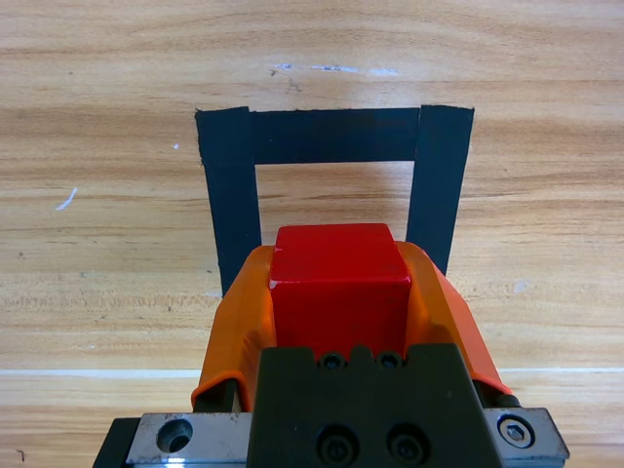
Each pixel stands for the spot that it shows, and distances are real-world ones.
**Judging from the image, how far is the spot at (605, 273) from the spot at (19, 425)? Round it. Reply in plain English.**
The actual distance between the spot at (605, 273) and the spot at (19, 425) is close to 13 in.

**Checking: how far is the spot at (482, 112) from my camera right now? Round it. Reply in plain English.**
The camera is separated from the spot at (482, 112) by 6 in.

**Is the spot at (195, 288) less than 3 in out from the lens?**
no

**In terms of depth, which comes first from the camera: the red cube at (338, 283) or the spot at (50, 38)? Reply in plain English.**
Between the red cube at (338, 283) and the spot at (50, 38), the one more in the foreground is the red cube at (338, 283).

